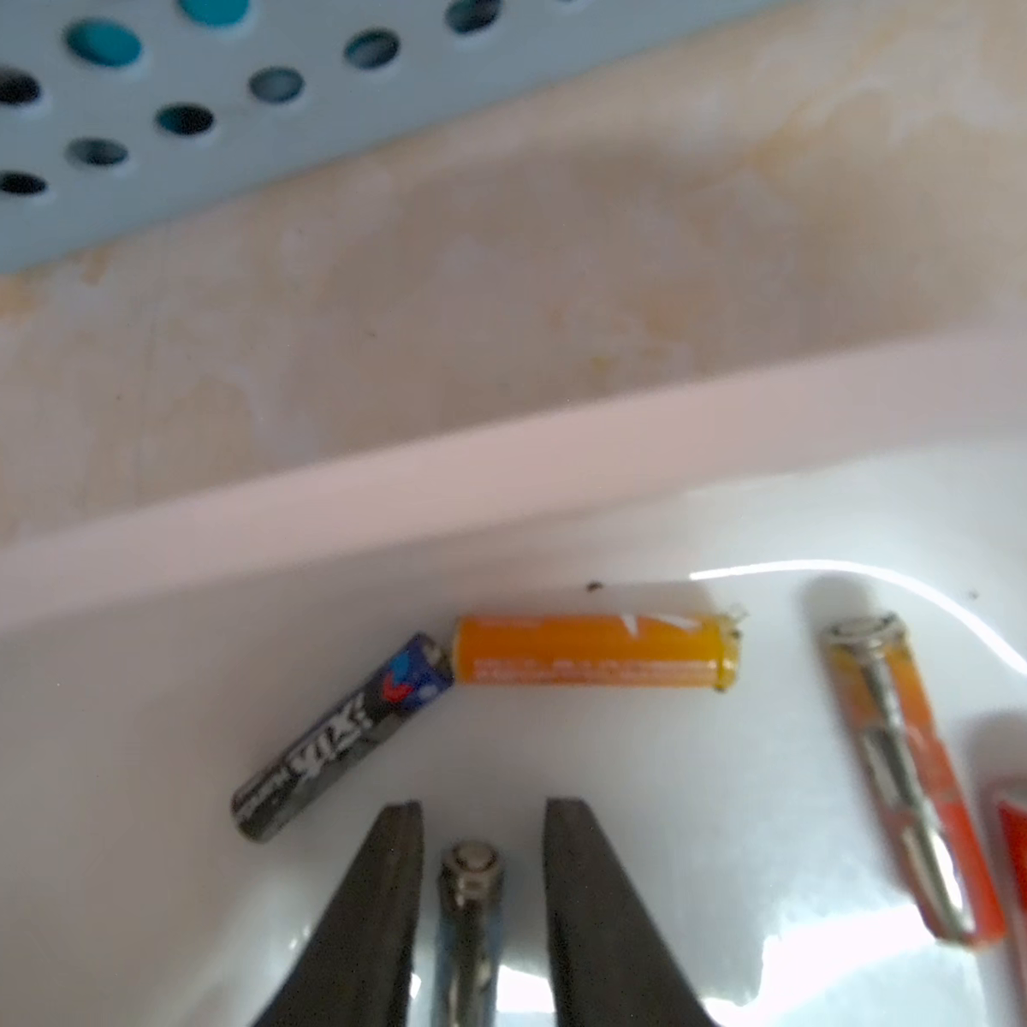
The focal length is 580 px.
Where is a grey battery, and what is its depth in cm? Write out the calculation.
Position in the image: (471, 864)
Edge pixels: (438, 933), (502, 935)
Span in the image = sqrt((502 - 438)^2 + (935 - 933)^2) = 64 px
Real span: about 1.0 cm
Depth = focal length * real span / span in the image = 580 * 1.0 / 64 = 9.1 cm
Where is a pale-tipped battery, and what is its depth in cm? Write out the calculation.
Position in the image: (403, 686)
Edge pixels: (238, 828), (443, 651)
Span in the image = sqrt((443 - 238)^2 + (828 - 651)^2) = 271 px
Real span: about 4.7 cm
Depth = focal length * real span / span in the image = 580 * 4.7 / 271 = 10.1 cm
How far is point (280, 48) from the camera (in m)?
0.075
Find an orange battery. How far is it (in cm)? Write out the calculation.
Position in the image: (637, 650)
Edge pixels: (453, 646), (738, 652)
Span in the image = sqrt((738 - 453)^2 + (652 - 646)^2) = 285 px
Real span: about 4.4 cm
Depth = focal length * real span / span in the image = 580 * 4.4 / 285 = 9.0 cm
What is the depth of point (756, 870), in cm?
9.4
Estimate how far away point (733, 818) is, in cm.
9.4
